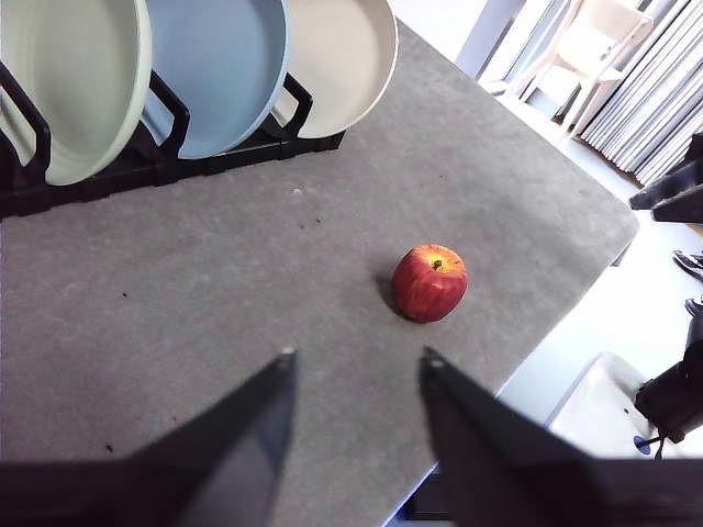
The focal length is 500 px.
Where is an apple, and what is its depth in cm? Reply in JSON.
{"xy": [431, 280], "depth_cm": 45.9}
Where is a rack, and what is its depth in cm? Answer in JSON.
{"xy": [147, 164], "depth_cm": 47.3}
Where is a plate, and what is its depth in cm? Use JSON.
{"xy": [221, 49], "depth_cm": 48.7}
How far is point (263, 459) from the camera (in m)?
0.099
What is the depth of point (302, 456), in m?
0.364
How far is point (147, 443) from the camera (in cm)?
32.8
